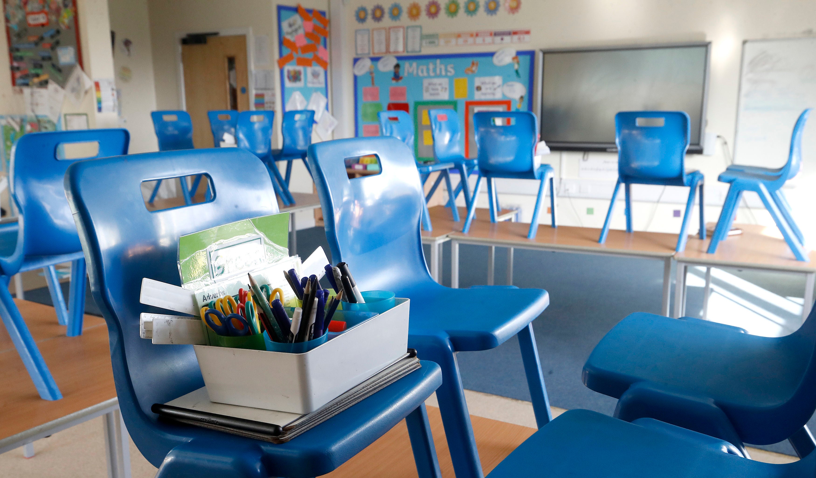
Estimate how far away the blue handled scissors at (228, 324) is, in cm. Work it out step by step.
Opposite edges: (203, 318), (248, 327)
Actual size across the line of sight ~ 5.5 cm
Size in pixels = sqrt((248 - 203)**2 + (327 - 318)**2) = 46 px
Focal length ~ 620 px
Depth = focal length * actual size / size in pixels = 620 * 5.5 / 46 = 74.1 cm
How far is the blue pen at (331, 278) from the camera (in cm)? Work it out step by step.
Opposite edges: (328, 264), (336, 293)
Actual size across the line of sight ~ 4.3 cm
Size in pixels = sqrt((336 - 328)**2 + (293 - 264)**2) = 30 px
Depth = focal length * actual size / size in pixels = 620 * 4.3 / 30 = 88.9 cm
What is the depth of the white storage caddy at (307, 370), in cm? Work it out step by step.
Opposite edges: (206, 387), (407, 341)
Actual size across the line of sight ~ 23.7 cm
Size in pixels = sqrt((407 - 206)**2 + (387 - 341)**2) = 206 px
Depth = focal length * actual size / size in pixels = 620 * 23.7 / 206 = 71.3 cm
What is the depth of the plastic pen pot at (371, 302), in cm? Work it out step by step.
Opposite edges: (342, 301), (394, 305)
Actual size across the line of sight ~ 7.2 cm
Size in pixels = sqrt((394 - 342)**2 + (305 - 301)**2) = 52 px
Depth = focal length * actual size / size in pixels = 620 * 7.2 / 52 = 85.8 cm
